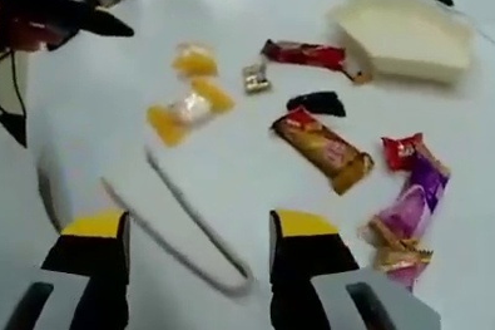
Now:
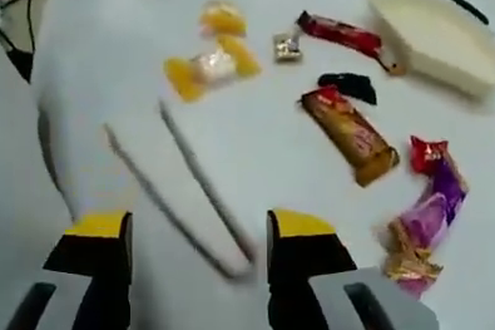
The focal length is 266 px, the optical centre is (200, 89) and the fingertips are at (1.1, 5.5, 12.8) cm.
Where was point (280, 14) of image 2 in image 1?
[248, 45]
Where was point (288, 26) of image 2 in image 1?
[255, 58]
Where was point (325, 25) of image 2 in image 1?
[289, 50]
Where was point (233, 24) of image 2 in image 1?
[204, 64]
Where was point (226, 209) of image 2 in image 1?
[218, 236]
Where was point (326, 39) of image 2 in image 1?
[292, 63]
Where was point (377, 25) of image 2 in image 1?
[340, 38]
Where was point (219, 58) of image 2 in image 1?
[195, 100]
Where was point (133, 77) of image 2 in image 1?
[120, 129]
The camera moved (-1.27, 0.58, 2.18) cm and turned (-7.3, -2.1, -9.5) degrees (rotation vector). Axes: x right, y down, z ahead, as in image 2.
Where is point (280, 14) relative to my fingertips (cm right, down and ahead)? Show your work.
Same point in image 1: (248, 45)
Lens distortion: too large to triangulate
Estimated depth ≈ 30.8 cm
Right of the camera ≈ 9.8 cm
Down from the camera ≈ -9.2 cm
From the fingertips = (right, down, depth) - fingertips = (9.8, -9.2, 30.8) - (1.1, 5.5, 12.8) = (8.7, -14.7, 18.0) cm
Between the fingers? no
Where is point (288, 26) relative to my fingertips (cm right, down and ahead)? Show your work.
Same point in image 1: (255, 58)
Lens distortion: too large to triangulate
Estimated depth ≈ 28.4 cm
Right of the camera ≈ 10.1 cm
Down from the camera ≈ -7.1 cm
From the fingertips = (right, down, depth) - fingertips = (10.1, -7.1, 28.4) - (1.1, 5.5, 12.8) = (9.0, -12.6, 15.6) cm
Between the fingers? no
